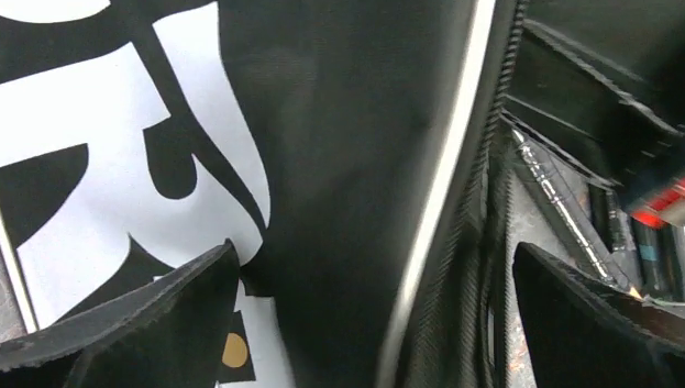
Is pixel (66,76) nearer the camera than pixel (574,136), or is it the reverse? Tell me briefly.
Closer: pixel (574,136)

Tell me which of pixel (29,91) and pixel (677,114) sits nearer to the lens. Answer in a sentence.
Pixel (677,114) sits closer.

Quick one: how much further out is pixel (131,267) than pixel (532,17)? Tell me briefly.
About 0.072 m.

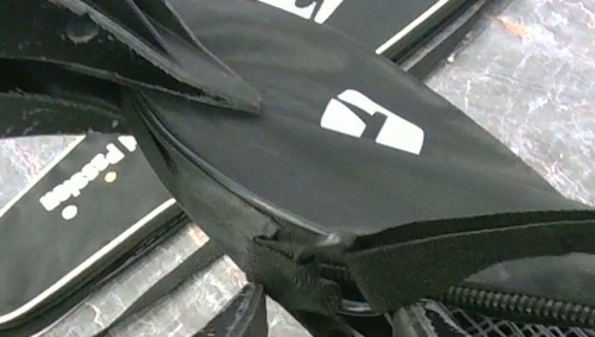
Is pixel (141,308) nearer the camera than pixel (284,204), or is it the reverse? Tell me briefly.
Closer: pixel (284,204)

Tell me which of pixel (538,126) and pixel (60,140) sits nearer to the lens. Answer in a sentence.
Pixel (538,126) sits closer.

Quick one: how much further out is pixel (127,284) than pixel (218,39)? Tell me briefly.
About 0.161 m.

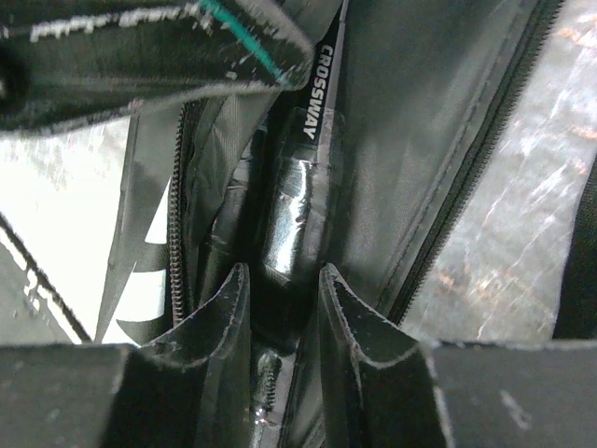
Is pixel (447,353) nearer the camera than pixel (478,35), or is it the reverse? Tell me briefly.
Closer: pixel (447,353)

Tell me which of pixel (175,304) and pixel (76,185) sits nearer to the lens. Answer in a sentence.
Pixel (175,304) sits closer.

Quick one: how much further out is pixel (76,280) than pixel (563,118)? Tell me briefly.
About 0.065 m.

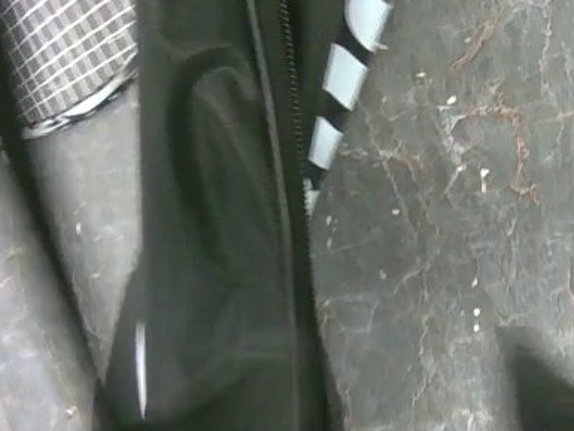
Is pixel (369,294) nearer the camera than pixel (458,79), or is it the reverse? Tell me briefly.
Closer: pixel (458,79)

Tell me which of pixel (473,84) and pixel (252,400) sits nearer to the lens. Answer in a sentence.
Pixel (252,400) sits closer.

Quick one: how much further out is pixel (63,321) than pixel (427,105)? Tell me briefly.
About 0.144 m.

